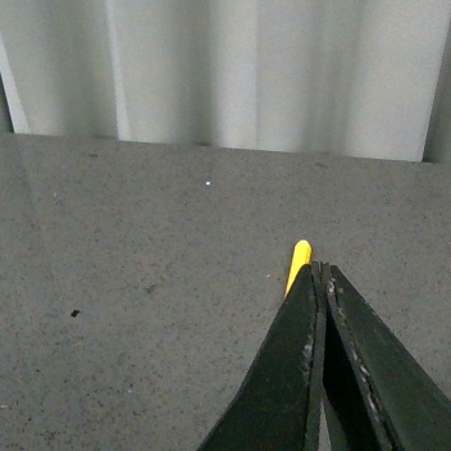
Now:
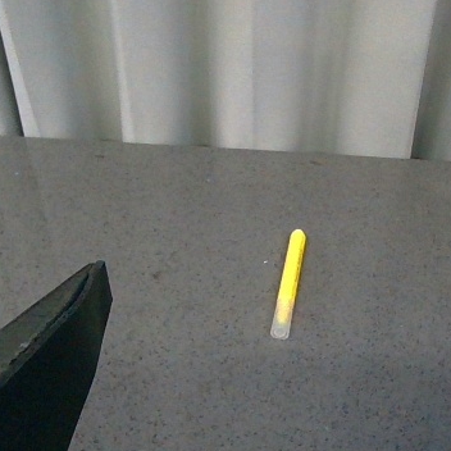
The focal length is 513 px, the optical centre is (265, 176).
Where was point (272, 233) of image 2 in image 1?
[275, 243]
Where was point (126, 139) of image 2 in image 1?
[121, 136]
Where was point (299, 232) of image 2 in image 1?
[304, 243]
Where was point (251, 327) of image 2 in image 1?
[252, 350]
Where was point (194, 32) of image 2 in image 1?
[194, 25]
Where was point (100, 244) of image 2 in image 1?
[91, 253]
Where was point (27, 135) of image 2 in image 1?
[17, 131]
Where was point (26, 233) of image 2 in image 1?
[11, 241]
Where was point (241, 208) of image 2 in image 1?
[242, 215]
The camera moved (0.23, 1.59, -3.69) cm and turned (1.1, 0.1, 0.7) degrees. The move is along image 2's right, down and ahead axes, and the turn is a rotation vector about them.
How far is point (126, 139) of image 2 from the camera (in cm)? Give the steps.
In image 1: (121, 136)
Lens distortion: small
Corrected for the turn = (121, 136) rotated by (-1.1, -0.1, -0.7) degrees = (120, 148)
Parallax in y = 148 - 139 = 9 px, too small to triangulate
Depth: about 70.2 cm
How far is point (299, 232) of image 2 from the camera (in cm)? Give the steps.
In image 1: (304, 243)
Lens distortion: small
Corrected for the turn = (304, 243) rotated by (-1.1, -0.1, -0.7) degrees = (304, 253)
Parallax in y = 253 - 232 = 21 px
Pixels from centre = 253 - 176 = 77 px
Depth = (focal length * move down - pixels from centre * move ahead) / parallax = (513 * 1.59 - 77 * (-3.69)) / 21 = (815.67 - (-284.13)) / 21 = 1099.8 / 21 = 52.4 cm
